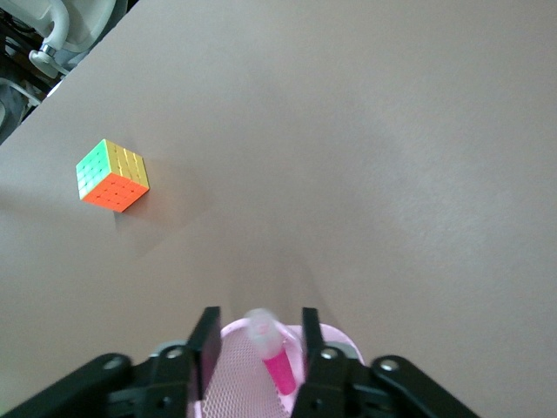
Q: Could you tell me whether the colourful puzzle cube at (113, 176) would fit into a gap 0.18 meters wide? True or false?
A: True.
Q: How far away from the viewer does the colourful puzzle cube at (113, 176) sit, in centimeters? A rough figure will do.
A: 40 centimeters.
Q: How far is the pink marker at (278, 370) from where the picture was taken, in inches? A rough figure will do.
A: 8 inches.
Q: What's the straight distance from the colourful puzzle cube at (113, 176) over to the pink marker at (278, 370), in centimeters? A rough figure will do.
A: 31 centimeters.
